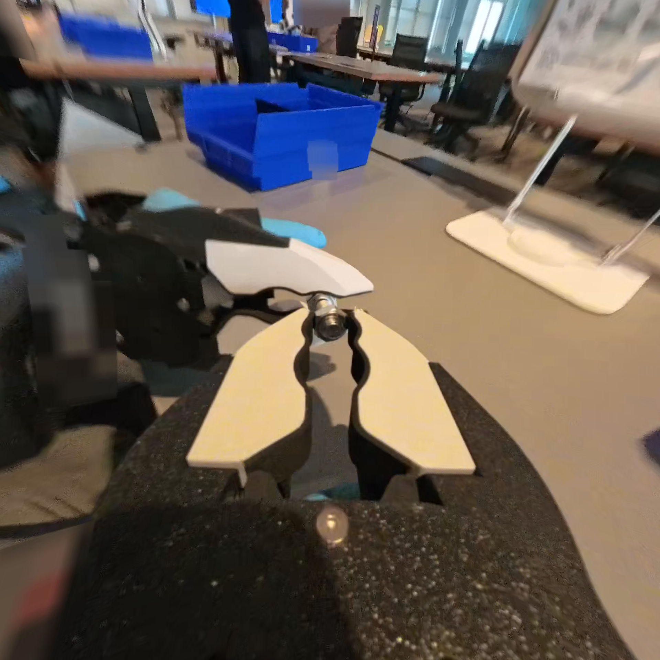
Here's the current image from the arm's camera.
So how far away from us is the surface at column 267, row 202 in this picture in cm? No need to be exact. Around 43 cm
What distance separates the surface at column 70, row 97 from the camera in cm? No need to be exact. Around 119 cm
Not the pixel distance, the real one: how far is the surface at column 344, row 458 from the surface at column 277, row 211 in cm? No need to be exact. Around 36 cm
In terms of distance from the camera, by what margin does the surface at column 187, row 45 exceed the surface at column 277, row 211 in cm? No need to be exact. Around 333 cm
